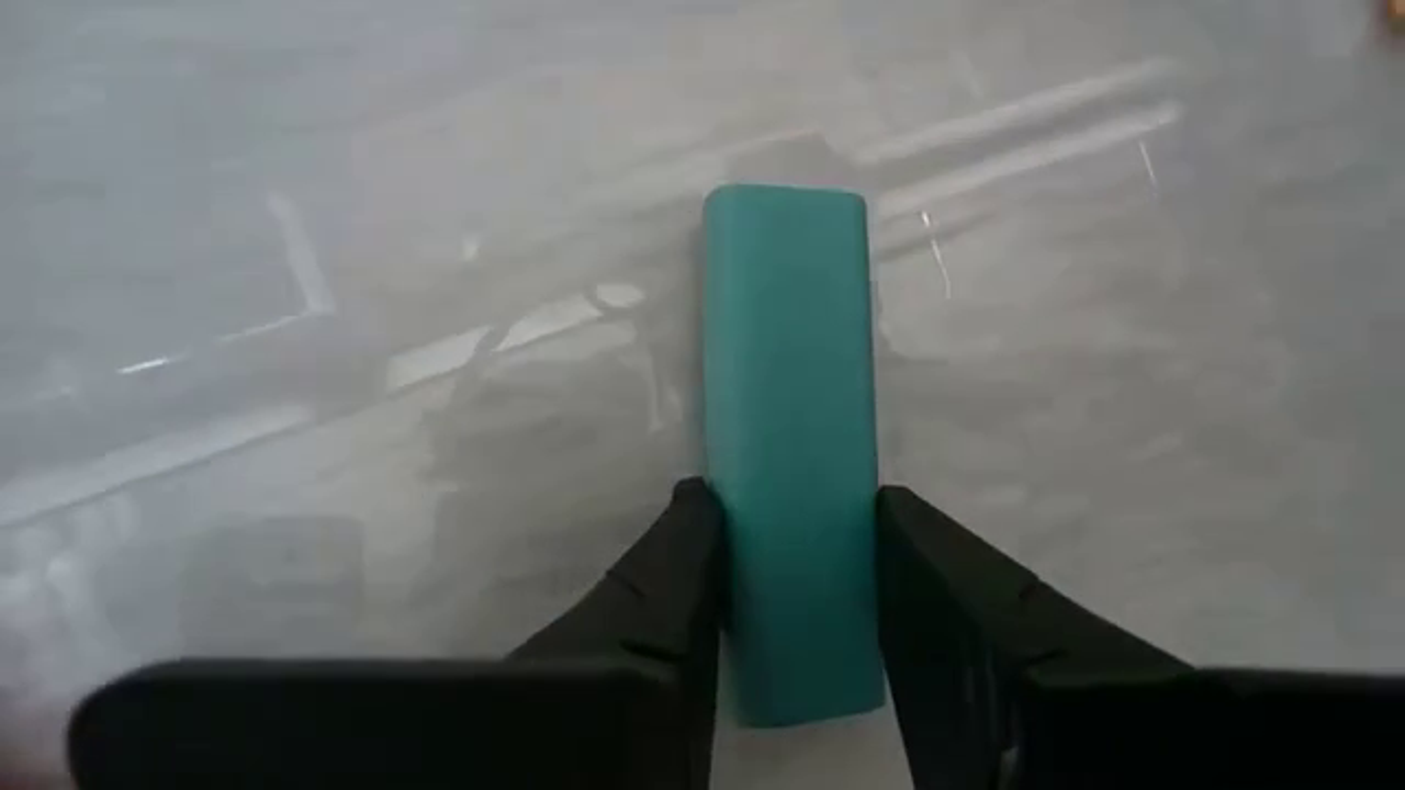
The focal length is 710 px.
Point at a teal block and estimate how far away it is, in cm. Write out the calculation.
Location: (787, 321)
Endpoints: (781, 187), (801, 720)
Span in the image = sqrt((801 - 781)^2 + (720 - 187)^2) = 533 px
Actual span: about 7.1 cm
Depth = focal length * actual span / span in the image = 710 * 7.1 / 533 = 9.5 cm
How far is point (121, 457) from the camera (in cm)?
9.1
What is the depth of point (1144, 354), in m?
0.128
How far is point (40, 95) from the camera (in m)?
0.091
